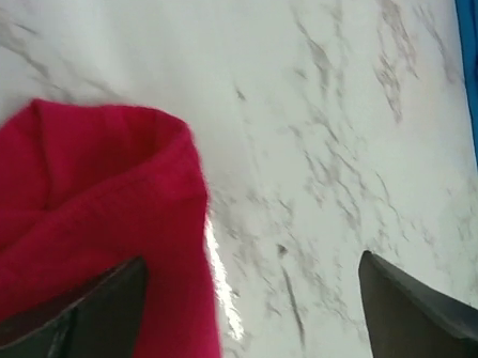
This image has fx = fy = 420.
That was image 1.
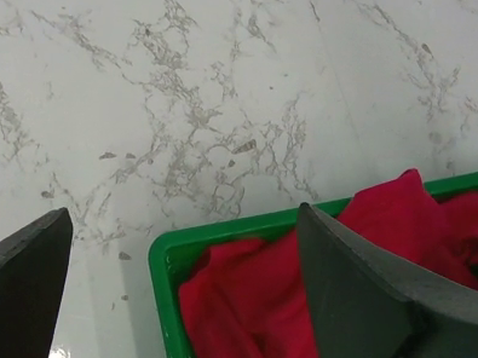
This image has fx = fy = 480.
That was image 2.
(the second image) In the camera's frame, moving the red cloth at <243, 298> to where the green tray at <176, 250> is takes 5 centimetres left, 4 centimetres up and 2 centimetres back.
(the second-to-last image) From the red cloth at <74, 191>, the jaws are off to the right as seen in the photo.
